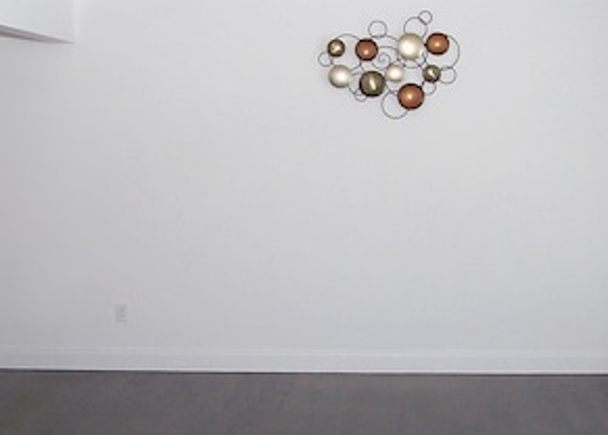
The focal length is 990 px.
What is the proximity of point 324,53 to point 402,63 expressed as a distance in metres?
0.48

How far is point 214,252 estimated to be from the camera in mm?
6316

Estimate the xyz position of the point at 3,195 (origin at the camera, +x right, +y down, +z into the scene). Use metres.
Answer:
(-1.88, -0.14, 6.47)

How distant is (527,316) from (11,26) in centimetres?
342

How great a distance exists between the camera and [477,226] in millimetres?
6102

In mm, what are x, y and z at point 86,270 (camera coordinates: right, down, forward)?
(-1365, 340, 6440)

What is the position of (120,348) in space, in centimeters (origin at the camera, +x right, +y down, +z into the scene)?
(-116, 84, 645)

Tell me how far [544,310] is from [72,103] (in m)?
3.23

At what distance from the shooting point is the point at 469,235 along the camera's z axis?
6111 mm

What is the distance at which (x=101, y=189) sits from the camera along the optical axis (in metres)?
6.38

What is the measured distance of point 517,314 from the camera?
20.1ft

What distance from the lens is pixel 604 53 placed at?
5.97 metres

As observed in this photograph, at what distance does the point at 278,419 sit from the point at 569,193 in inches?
89.9

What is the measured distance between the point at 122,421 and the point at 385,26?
2.79 meters

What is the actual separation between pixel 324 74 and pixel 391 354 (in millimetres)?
1807

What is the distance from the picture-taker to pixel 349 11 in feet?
20.0

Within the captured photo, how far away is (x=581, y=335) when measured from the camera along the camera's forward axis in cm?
609

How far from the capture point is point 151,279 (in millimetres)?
6387
